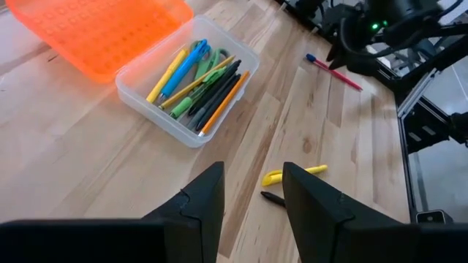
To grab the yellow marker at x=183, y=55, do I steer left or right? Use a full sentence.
To grasp the yellow marker at x=183, y=55, the jaws have to slide left.
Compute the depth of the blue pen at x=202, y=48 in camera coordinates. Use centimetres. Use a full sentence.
In this image, the depth of the blue pen is roughly 37.5 centimetres.
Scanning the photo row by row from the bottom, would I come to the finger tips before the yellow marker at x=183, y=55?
Yes.
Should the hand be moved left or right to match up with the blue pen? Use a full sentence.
The blue pen is positioned to the gripper's left.
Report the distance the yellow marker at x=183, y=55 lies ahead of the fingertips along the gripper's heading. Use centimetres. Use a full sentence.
Along the gripper's pointing direction, the yellow marker at x=183, y=55 lies ahead of the fingertips by 28.7 centimetres.
